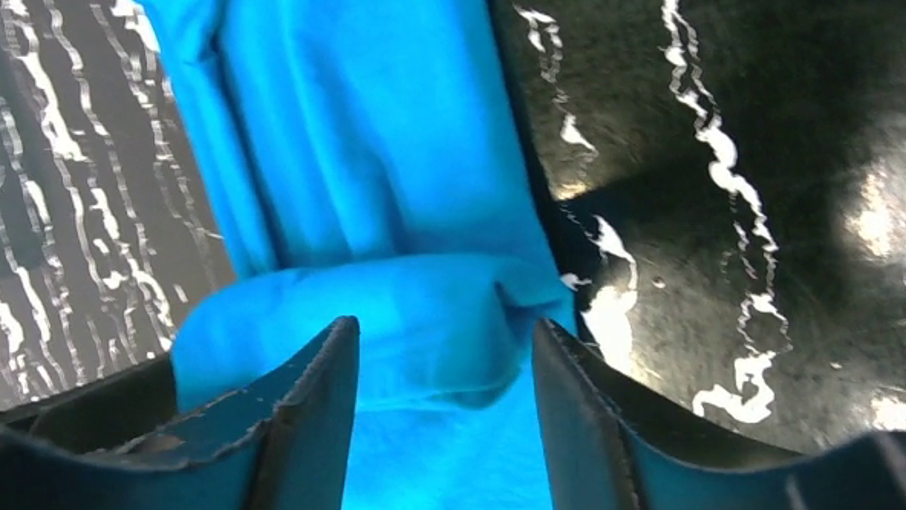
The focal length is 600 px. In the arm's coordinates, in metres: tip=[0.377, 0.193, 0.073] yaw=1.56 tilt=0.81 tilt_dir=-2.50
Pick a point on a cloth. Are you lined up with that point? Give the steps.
Cloth: pixel (317, 9)
Going straight down, the gripper lands at: (472, 316)
Gap right in the picture ≈ -0.069 m
Gap up in the picture ≈ 0.084 m
Picture right, in the arm's axes = (cos(yaw), sin(yaw)) = (cos(1.56), sin(1.56)) = (0.011, 1.000)
Picture up, in the arm's axes = (-sin(yaw), cos(yaw)) = (-1.000, 0.011)
Move = gap right * picture right + gap up * picture up = -0.069 * (0.011, 1.000) + 0.084 * (-1.000, 0.011) = (-0.085, -0.068) m
Target = tip + move = (0.377, 0.193) + (-0.085, -0.068) = (0.292, 0.125) m
Distance to move = sqrt((-0.085)^2 + (-0.068)^2) = 0.109 m
Lined up (within 0.02 m)? 0.109 >= 0.02, so no
